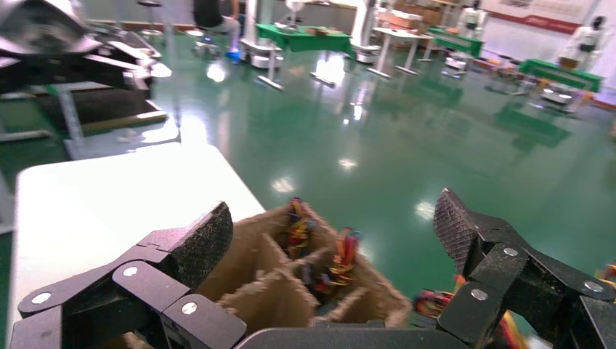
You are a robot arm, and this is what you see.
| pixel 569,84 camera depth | 520.1 centimeters |
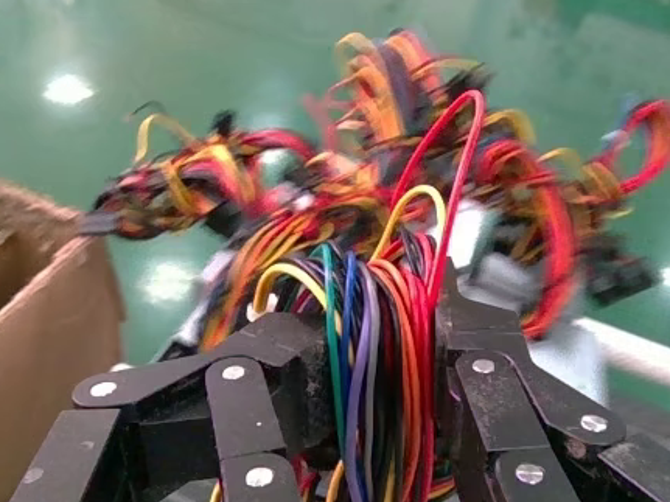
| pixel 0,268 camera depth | 48.7 centimeters |
